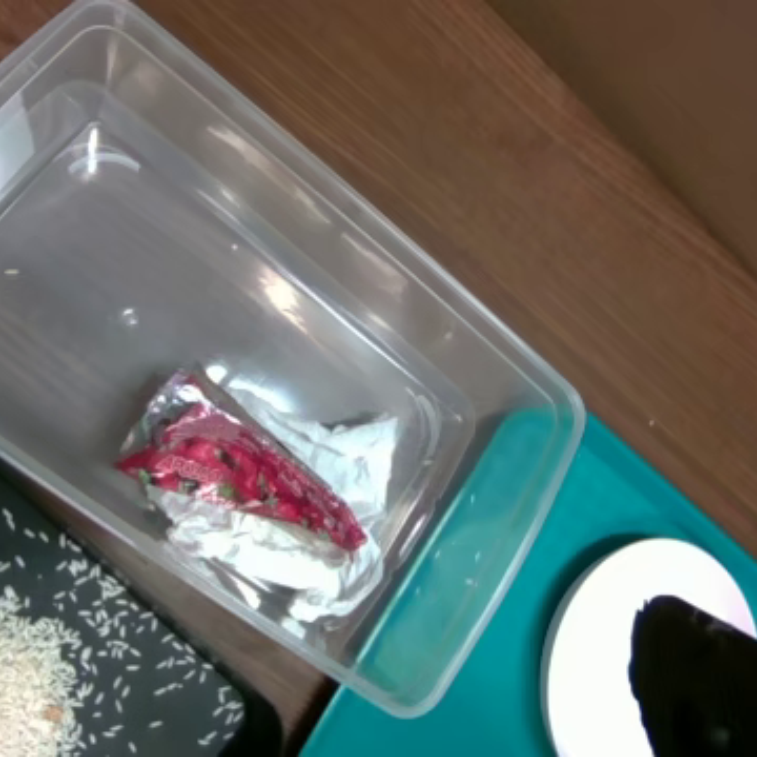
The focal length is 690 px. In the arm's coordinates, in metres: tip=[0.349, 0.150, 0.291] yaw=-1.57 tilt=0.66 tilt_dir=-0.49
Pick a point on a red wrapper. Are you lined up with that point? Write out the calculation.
Red wrapper: at (240, 467)
Spot straight below the gripper: (117, 497)
Gap right in the picture ≈ 0.054 m
Gap up in the picture ≈ 0.017 m
Picture right, in the arm's axes = (cos(yaw), sin(yaw)) = (cos(-1.57), sin(-1.57)) = (0.001, -1.000)
Picture up, in the arm's axes = (-sin(yaw), cos(yaw)) = (1.000, 0.001)
Move = gap right × picture right + gap up × picture up = 0.054 × (0.001, -1.000) + 0.017 × (1.000, 0.001) = (0.017, -0.054) m
New position = tip + move = (0.349, 0.150) + (0.017, -0.054) = (0.366, 0.096) m
Length of the move = √(0.017² + (-0.054)²) = 0.057 m
Lined up (within 0.02 m)? 0.057 ≥ 0.02, so no
